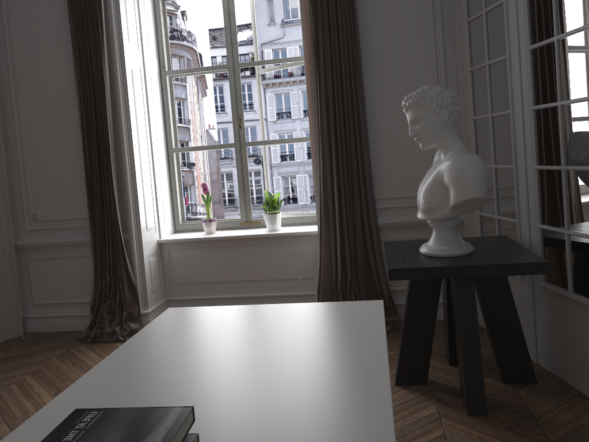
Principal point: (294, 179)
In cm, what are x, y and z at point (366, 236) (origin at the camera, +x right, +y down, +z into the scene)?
(55, 43, 387)

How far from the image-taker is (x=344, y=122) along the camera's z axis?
12.7 ft

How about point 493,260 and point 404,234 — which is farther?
point 404,234

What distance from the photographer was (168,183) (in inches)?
191

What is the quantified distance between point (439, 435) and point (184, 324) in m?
1.33

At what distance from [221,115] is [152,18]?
293cm

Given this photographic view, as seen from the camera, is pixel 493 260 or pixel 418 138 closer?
pixel 493 260

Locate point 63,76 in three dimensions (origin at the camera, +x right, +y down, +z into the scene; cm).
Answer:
(-194, -86, 427)

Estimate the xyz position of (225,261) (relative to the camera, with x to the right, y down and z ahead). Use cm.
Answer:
(-62, 73, 452)

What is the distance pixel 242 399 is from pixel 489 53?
2781 mm

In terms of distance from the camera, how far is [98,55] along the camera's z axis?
4.11m

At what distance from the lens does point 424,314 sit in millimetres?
2840

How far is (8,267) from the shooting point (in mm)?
4277

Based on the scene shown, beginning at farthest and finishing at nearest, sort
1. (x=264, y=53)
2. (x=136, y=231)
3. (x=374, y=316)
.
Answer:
(x=264, y=53) > (x=136, y=231) > (x=374, y=316)

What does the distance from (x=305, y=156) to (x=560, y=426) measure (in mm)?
5537

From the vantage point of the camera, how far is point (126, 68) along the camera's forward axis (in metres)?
4.20

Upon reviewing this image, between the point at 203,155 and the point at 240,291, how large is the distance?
3.53 metres

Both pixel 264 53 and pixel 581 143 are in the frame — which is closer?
pixel 581 143

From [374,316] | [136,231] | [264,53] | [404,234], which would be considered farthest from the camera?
[264,53]

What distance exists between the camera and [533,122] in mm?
2849

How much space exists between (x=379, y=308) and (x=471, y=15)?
2388mm

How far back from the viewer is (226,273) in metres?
4.53

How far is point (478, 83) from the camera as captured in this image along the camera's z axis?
3436 mm
